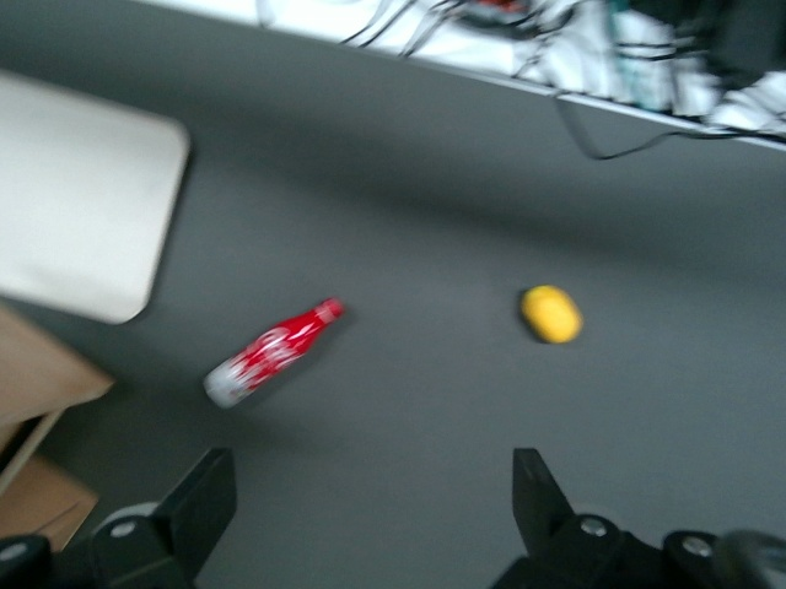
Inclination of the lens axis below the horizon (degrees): 88°
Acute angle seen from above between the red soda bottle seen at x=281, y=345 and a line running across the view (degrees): 36°
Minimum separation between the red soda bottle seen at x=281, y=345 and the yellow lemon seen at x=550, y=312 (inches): 9.2 inches
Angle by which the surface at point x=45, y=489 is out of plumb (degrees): 1°
